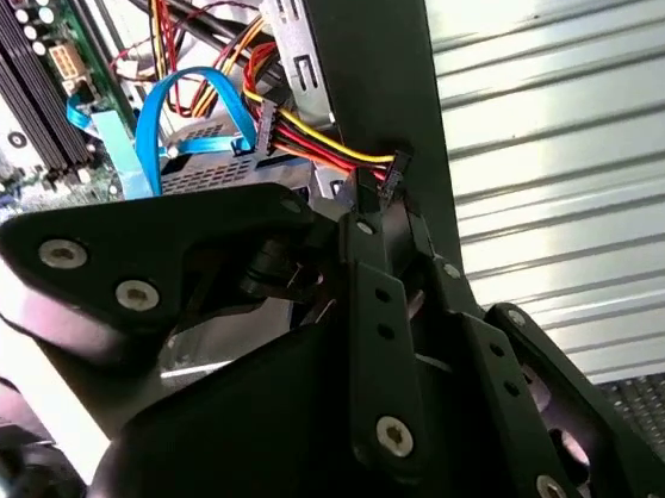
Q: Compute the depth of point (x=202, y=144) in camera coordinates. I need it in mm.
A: 267
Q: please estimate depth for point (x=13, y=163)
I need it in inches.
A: 13
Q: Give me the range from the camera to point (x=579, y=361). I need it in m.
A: 0.47
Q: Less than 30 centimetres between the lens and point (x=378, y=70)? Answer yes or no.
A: yes
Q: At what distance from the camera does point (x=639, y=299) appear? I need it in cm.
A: 43
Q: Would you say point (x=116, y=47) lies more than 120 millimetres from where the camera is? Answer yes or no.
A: yes
